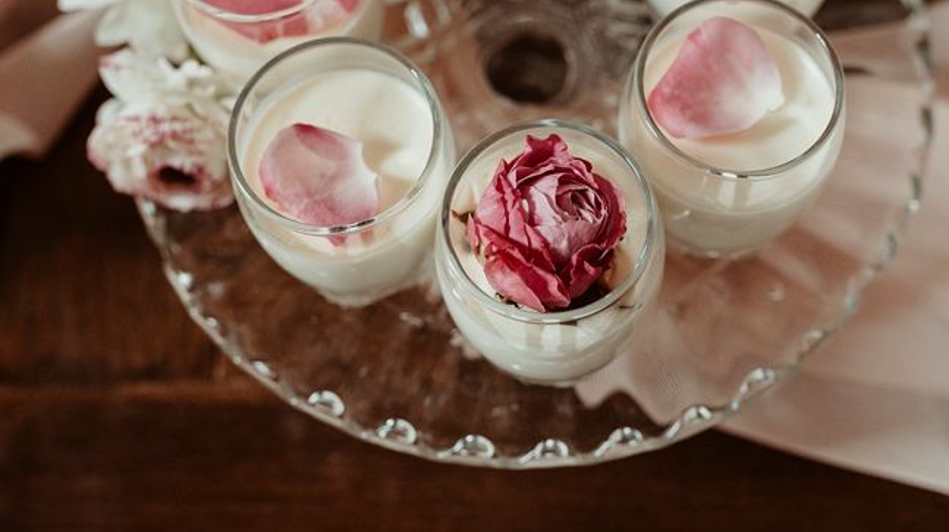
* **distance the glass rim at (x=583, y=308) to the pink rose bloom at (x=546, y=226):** 1.0 inches
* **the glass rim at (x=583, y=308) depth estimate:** 22.8 inches
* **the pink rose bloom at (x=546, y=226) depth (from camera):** 22.8 inches
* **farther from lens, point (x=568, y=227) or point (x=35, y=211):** point (x=35, y=211)
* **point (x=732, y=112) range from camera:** 24.8 inches
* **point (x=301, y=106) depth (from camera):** 25.4 inches
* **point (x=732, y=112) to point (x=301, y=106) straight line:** 5.6 inches
